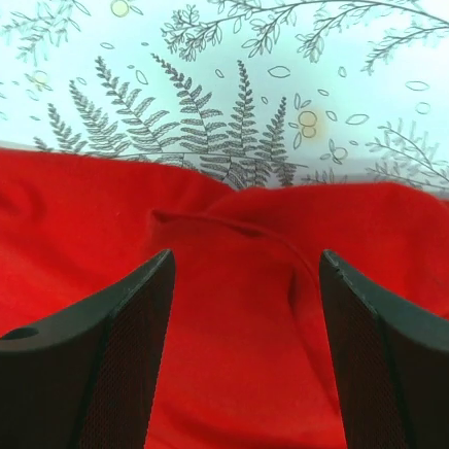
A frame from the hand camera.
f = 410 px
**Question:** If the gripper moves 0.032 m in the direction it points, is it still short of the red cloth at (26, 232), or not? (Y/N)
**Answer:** Y

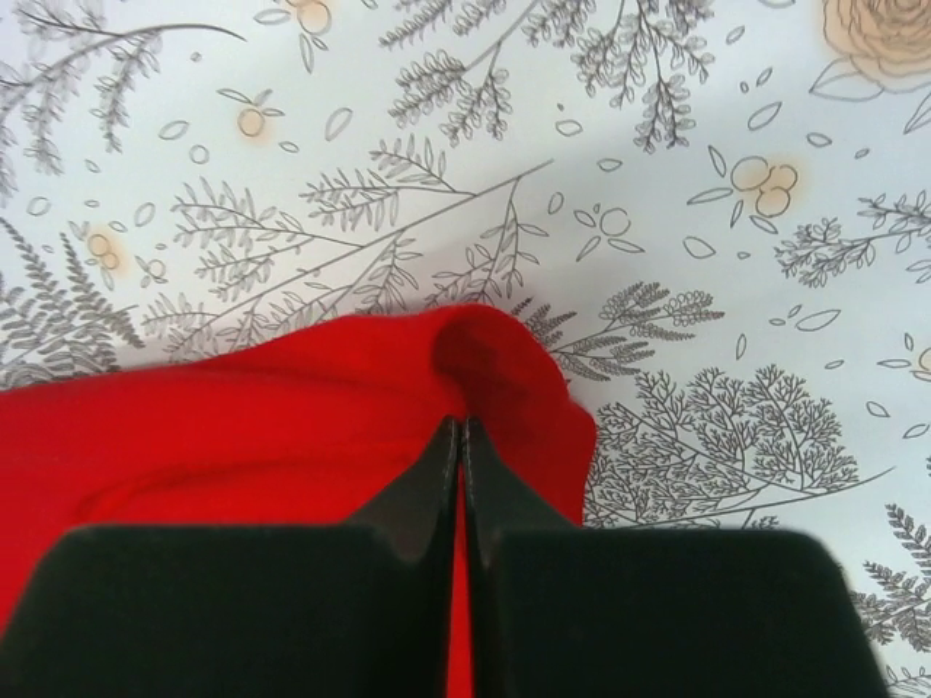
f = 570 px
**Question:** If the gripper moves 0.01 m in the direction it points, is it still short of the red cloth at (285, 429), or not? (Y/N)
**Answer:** Y

